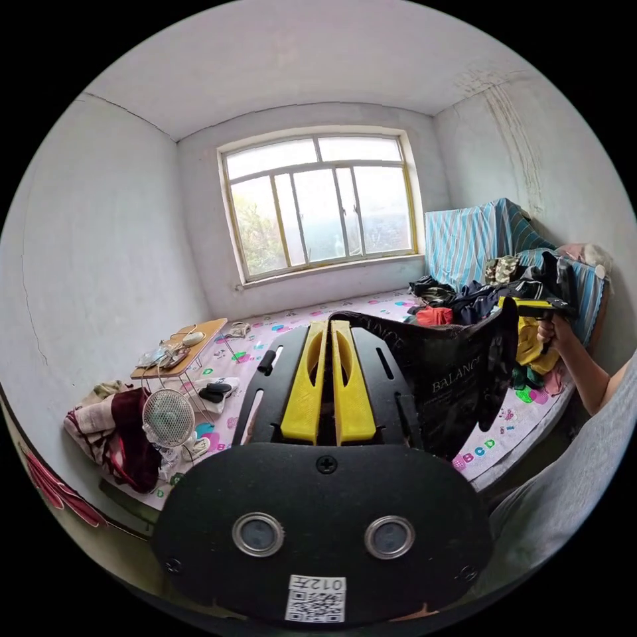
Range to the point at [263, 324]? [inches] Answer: 76.1 in
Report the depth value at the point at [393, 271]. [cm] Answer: 201.3 cm
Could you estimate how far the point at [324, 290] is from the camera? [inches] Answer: 81.4 in
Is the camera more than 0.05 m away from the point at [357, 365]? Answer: yep
